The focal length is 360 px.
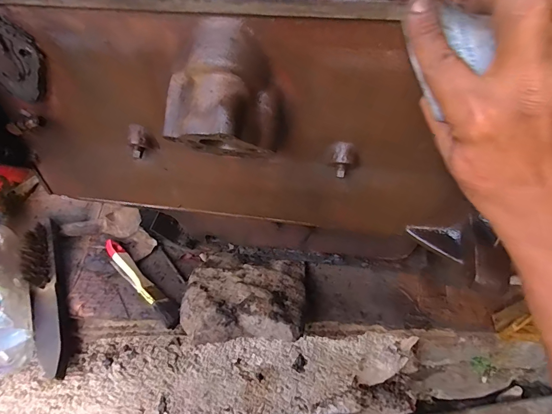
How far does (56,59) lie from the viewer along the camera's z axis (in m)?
0.308

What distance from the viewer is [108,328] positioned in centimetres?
47.5

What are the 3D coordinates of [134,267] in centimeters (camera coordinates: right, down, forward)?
(-19.5, 8.3, 49.7)

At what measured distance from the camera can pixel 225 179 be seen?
37.3 cm

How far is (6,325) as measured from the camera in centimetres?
42.2

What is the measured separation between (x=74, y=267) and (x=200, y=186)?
0.900ft

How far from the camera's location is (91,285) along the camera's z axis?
0.504 metres

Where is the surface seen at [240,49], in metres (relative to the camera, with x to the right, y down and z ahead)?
(-0.026, -0.112, 0.257)

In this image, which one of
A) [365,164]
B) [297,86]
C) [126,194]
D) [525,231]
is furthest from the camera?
[126,194]

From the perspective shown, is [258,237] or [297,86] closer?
[297,86]

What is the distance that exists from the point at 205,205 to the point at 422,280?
0.317 m

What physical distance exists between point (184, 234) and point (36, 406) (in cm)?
27.3

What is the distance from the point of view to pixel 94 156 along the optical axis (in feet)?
1.282

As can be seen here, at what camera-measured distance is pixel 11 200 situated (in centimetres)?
57.0

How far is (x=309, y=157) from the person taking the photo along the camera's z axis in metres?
0.335

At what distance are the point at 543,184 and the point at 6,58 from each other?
0.417m

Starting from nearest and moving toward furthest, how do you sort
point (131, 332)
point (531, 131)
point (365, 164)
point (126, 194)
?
point (531, 131), point (365, 164), point (126, 194), point (131, 332)

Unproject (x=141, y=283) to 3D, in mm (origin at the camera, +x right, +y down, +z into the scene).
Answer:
(-177, 101, 476)

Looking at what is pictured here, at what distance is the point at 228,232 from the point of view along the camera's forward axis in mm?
487

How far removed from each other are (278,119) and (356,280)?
29.4 centimetres

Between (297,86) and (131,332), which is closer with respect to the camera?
(297,86)

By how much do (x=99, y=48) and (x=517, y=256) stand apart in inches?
13.23

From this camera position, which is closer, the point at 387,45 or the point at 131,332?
the point at 387,45
